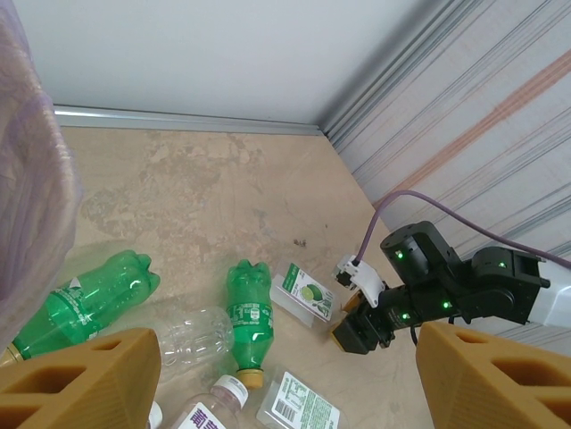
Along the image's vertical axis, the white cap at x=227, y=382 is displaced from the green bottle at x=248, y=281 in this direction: down.
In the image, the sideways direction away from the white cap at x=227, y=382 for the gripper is right.
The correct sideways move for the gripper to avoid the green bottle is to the right.
